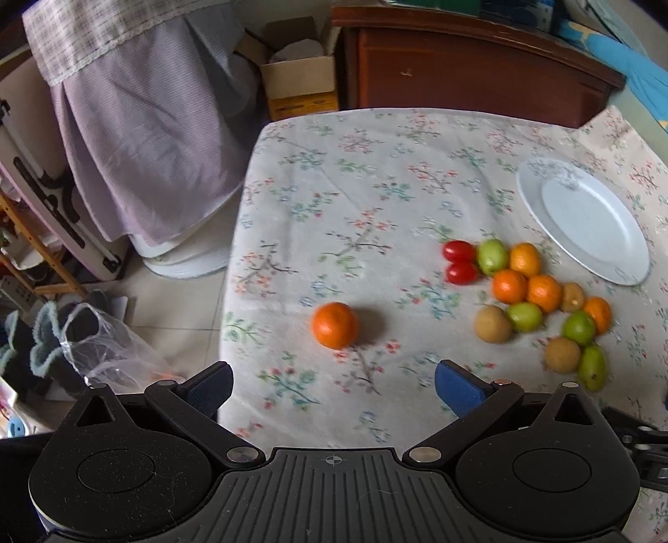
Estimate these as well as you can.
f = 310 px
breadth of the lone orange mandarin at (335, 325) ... 3.3 centimetres.
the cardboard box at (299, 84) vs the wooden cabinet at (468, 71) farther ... The cardboard box.
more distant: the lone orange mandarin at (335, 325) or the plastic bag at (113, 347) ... The plastic bag.
